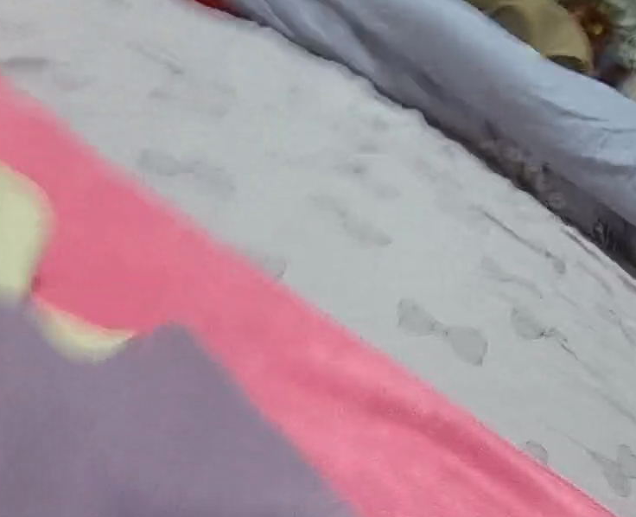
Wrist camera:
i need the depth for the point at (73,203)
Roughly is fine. The camera is 10in from the point at (73,203).
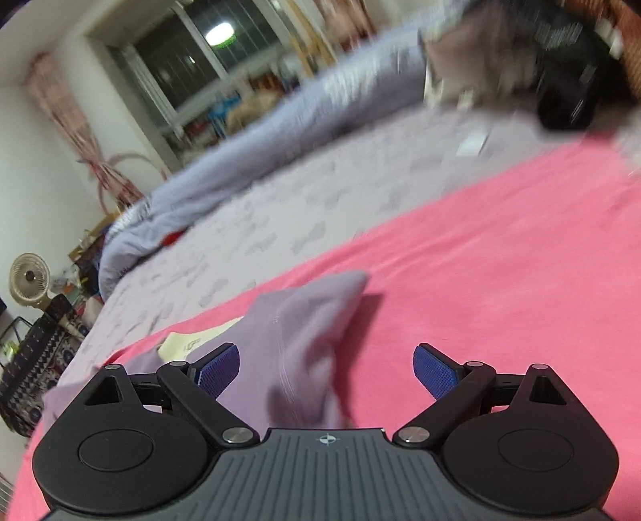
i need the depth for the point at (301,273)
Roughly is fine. The camera is 13in from the point at (301,273).
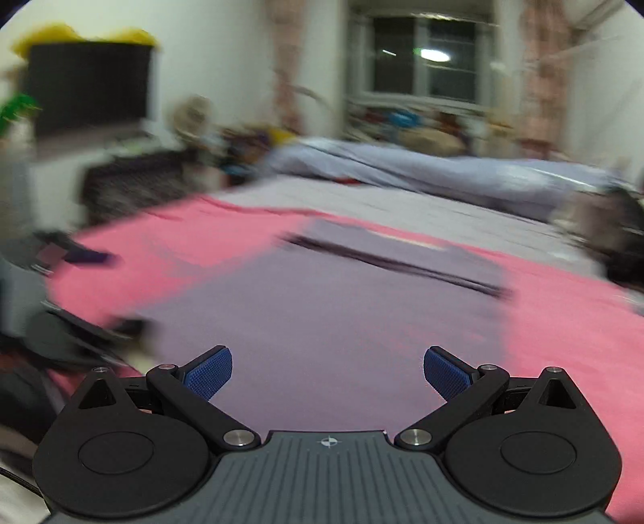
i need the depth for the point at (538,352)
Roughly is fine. The camera is 11in from the point at (538,352).
